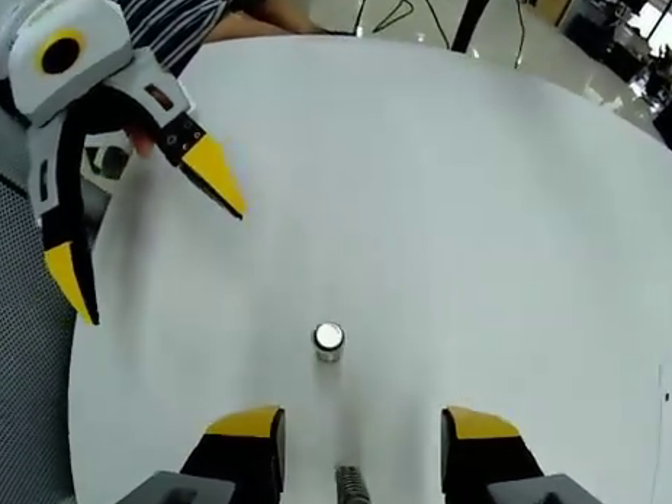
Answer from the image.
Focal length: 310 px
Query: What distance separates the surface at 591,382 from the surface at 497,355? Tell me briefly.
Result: Straight-line distance, the surface at 591,382 to the surface at 497,355: 11 centimetres.
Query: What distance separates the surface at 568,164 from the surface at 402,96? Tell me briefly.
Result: Straight-line distance, the surface at 568,164 to the surface at 402,96: 21 centimetres.
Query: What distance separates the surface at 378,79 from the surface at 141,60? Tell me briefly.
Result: Straight-line distance, the surface at 378,79 to the surface at 141,60: 26 centimetres.
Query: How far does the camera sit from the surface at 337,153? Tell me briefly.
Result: In camera coordinates, the surface at 337,153 has a depth of 26 centimetres.
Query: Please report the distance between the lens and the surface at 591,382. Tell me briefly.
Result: The range from the camera to the surface at 591,382 is 17 centimetres.
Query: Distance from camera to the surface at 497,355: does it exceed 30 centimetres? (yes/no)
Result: No.
